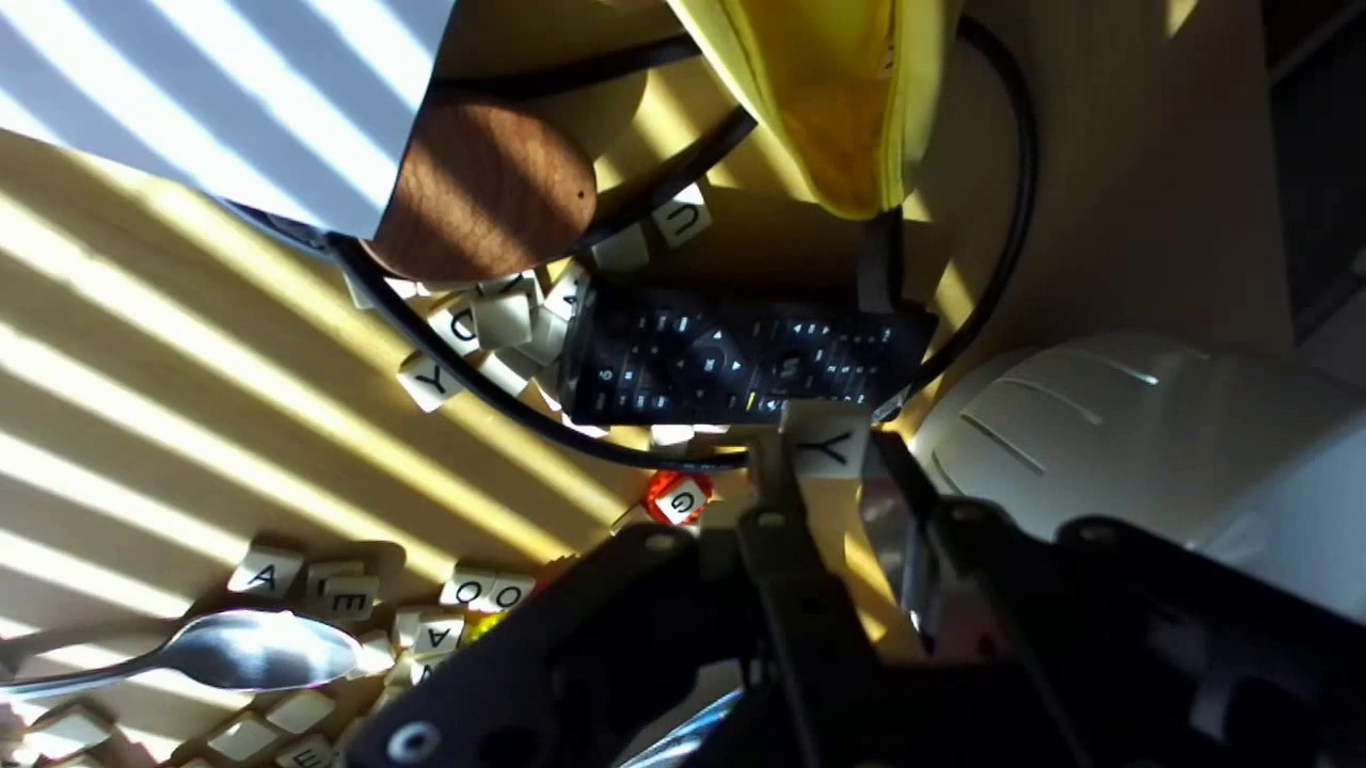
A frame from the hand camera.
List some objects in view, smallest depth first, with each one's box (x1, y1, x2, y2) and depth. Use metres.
- white paper sheet: [0, 0, 456, 237], 0.189 m
- brown wooden disc: [370, 100, 597, 283], 0.224 m
- black cable: [430, 34, 700, 100], 0.236 m
- black cable: [570, 107, 757, 253], 0.270 m
- black remote control: [558, 277, 937, 426], 0.275 m
- metal spoon: [0, 609, 360, 702], 0.282 m

